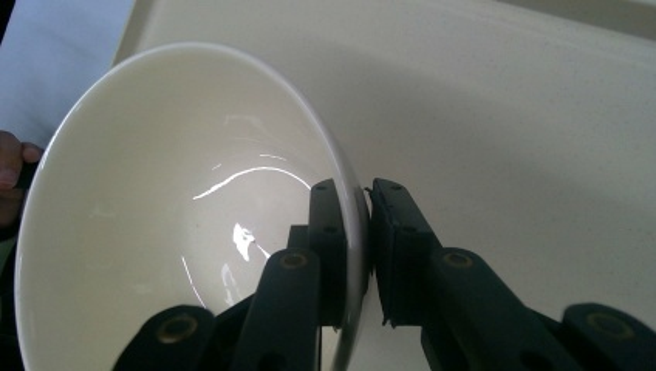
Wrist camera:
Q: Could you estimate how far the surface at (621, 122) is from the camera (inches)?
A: 4.8 inches
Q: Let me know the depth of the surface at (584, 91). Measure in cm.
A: 12.8 centimeters
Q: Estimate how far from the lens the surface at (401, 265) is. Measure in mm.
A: 74 millimeters
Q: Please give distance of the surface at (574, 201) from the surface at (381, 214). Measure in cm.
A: 9.3 centimeters
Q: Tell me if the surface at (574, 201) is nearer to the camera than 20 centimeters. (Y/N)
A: Y
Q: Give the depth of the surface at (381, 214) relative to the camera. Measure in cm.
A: 8.5 centimeters
